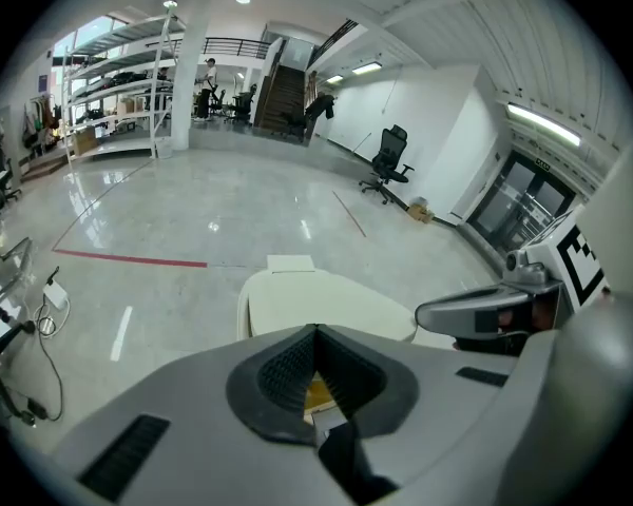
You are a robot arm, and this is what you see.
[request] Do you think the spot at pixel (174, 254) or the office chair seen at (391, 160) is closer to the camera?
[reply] spot at pixel (174, 254)
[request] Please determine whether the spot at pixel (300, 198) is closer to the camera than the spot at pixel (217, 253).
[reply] no
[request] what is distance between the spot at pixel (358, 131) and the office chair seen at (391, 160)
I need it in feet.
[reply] 7.2
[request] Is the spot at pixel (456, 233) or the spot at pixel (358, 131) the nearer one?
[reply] spot at pixel (456, 233)
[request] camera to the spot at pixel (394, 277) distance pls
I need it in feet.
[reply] 3.5
